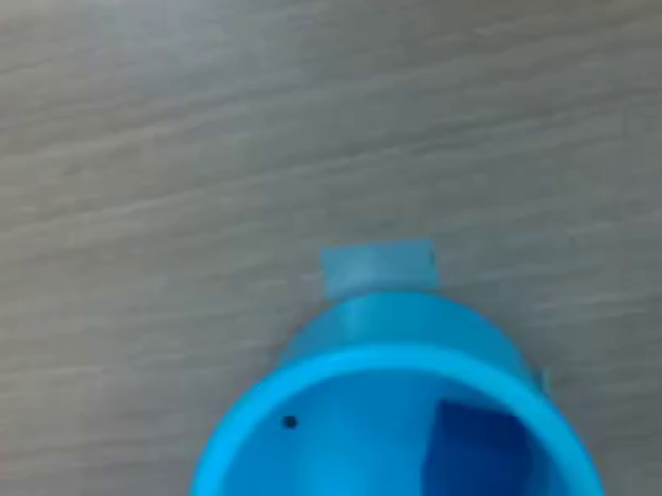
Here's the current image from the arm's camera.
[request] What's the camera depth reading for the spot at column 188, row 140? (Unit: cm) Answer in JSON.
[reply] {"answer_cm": 29.3}
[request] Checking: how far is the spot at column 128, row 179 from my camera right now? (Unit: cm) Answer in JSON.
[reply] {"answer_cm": 29.7}
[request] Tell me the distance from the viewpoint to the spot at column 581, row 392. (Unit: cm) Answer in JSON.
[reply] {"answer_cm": 30.3}
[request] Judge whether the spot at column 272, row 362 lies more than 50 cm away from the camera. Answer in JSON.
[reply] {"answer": false}
